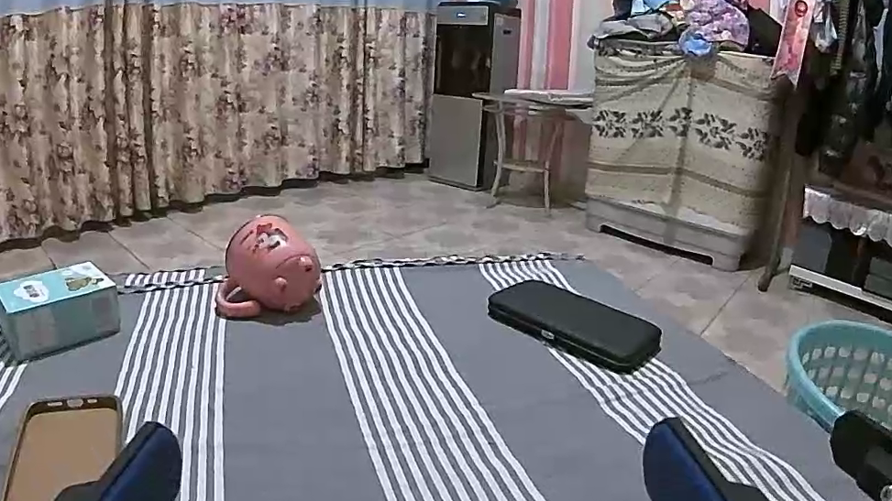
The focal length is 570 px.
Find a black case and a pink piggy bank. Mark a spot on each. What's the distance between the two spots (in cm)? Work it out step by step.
Black case: at (620, 341), depth ≈ 45.6 cm
Pink piggy bank: at (273, 270), depth ≈ 49.2 cm
Offset across the image ≈ 30.5 cm
Depth offset = 49.2 - 45.6 = 3.6 cm
Total distance = sqrt(offset across the image^2 + depth offset^2) = sqrt(30.5^2 + 3.6^2) = 30.7 cm
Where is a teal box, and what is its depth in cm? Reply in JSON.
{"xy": [65, 308], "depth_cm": 41.9}
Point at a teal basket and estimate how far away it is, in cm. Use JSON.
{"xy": [879, 374], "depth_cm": 45.1}
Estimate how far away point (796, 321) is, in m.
1.625
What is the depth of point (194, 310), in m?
0.512
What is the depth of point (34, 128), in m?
1.877
